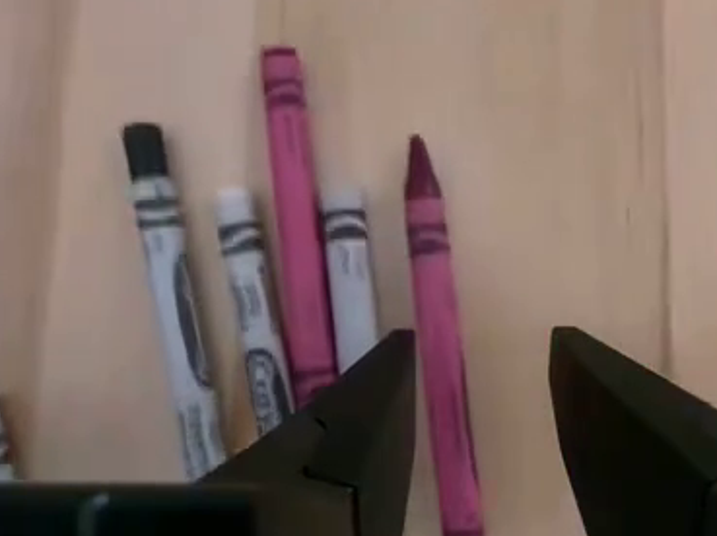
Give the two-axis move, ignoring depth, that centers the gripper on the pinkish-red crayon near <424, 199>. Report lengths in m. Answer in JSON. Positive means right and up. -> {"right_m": -0.012, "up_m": 0.018}
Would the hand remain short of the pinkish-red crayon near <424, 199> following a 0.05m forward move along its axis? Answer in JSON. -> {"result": false}
